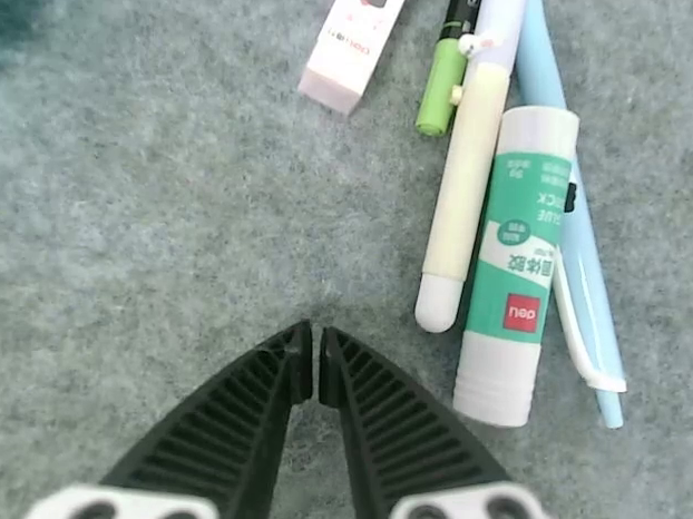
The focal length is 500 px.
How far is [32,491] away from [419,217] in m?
0.12

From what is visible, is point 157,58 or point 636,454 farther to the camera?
point 636,454

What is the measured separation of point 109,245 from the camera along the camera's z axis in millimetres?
128

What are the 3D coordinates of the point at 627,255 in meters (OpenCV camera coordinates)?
(0.089, -0.001, 0.157)

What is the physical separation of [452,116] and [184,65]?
2.96 inches

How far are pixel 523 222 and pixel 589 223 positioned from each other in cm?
2.8

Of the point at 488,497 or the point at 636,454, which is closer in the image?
the point at 488,497

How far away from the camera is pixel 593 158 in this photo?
6.15 inches

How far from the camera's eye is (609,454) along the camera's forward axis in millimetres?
153

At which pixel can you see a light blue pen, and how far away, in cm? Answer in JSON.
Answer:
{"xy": [582, 273], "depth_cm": 14.3}

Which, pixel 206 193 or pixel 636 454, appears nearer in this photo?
pixel 206 193

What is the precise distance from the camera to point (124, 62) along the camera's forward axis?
0.13 meters

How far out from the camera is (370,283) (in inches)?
5.54

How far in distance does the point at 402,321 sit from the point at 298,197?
0.04 m

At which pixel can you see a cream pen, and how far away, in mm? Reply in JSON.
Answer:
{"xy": [468, 183], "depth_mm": 132}

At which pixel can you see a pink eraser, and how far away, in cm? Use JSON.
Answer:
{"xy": [355, 50], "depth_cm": 12.6}

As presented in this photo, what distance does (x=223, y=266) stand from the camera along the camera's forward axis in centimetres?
13.4

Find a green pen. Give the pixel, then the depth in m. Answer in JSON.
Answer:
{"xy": [445, 84], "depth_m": 0.137}

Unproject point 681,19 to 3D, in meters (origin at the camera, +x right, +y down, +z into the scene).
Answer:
(0.112, -0.080, 0.166)

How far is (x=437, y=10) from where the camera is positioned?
0.15 m

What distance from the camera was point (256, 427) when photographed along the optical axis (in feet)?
0.31

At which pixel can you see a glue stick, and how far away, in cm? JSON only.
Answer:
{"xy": [518, 262], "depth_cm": 12.6}
